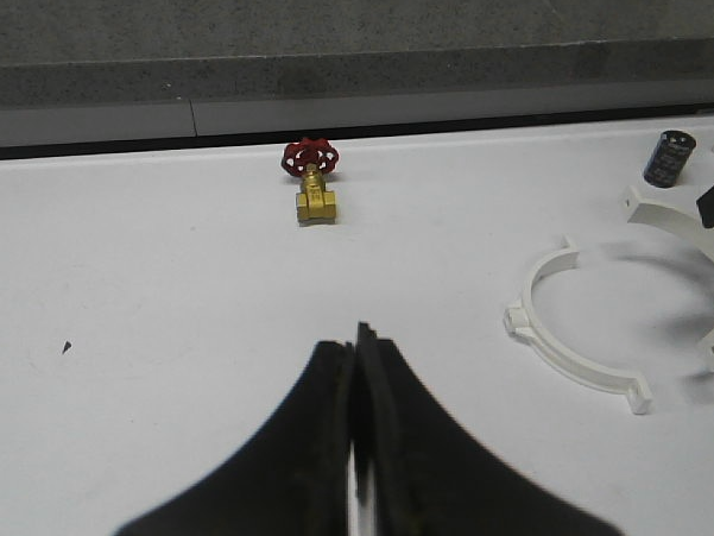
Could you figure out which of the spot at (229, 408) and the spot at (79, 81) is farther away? The more distant is the spot at (79, 81).
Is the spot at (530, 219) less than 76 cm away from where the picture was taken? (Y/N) Y.
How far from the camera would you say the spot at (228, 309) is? The camera is 44.0 cm from the spot at (228, 309).
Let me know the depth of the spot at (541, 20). The spot at (541, 20) sits about 56.3 cm away.
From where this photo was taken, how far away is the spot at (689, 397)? It's roughly 40.0 cm from the lens.
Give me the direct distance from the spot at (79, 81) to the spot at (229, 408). Around 32.2 cm, point to point.
